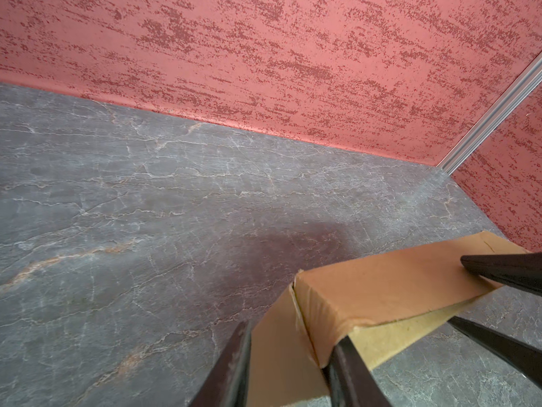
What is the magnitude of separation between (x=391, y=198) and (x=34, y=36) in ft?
2.014

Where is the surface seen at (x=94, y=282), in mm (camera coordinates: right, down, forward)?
(-154, 64, 214)

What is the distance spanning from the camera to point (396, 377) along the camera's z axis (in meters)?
0.228

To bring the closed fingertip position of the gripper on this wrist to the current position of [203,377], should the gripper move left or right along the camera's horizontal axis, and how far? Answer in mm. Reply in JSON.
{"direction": "left", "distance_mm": 60}

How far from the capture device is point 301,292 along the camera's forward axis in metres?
0.098

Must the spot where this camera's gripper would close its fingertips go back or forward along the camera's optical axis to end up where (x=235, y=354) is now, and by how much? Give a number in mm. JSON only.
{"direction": "back", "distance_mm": 18}

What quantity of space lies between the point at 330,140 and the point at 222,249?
1.272 ft

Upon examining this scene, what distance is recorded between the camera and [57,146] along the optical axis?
0.298 metres

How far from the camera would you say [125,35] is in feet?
1.144

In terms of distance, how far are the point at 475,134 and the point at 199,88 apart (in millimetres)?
720

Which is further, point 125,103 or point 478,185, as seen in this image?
point 478,185

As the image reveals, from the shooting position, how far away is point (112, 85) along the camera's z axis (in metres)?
0.395

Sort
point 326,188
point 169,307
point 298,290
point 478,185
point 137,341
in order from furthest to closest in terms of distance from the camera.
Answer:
point 478,185
point 326,188
point 169,307
point 137,341
point 298,290

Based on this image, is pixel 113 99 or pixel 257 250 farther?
pixel 113 99

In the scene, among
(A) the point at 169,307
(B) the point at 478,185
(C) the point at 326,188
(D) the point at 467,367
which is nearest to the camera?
(A) the point at 169,307

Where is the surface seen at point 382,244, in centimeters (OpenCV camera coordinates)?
(17.9, 6.1, 35.3)

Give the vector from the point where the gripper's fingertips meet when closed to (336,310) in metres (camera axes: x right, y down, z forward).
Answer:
(0.018, -0.013, -0.011)

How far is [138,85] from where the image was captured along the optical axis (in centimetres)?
39.9

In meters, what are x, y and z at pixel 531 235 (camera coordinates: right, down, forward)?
(0.617, 0.071, 0.494)

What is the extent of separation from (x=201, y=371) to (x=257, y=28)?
0.423 metres

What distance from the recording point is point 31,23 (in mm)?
329

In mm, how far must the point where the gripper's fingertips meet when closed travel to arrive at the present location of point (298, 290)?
17

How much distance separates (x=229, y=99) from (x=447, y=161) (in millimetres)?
662

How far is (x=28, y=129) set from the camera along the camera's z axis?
0.995 ft

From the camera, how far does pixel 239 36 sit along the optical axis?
14.39 inches

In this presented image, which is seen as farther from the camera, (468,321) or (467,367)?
(467,367)

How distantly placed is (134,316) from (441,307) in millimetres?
225
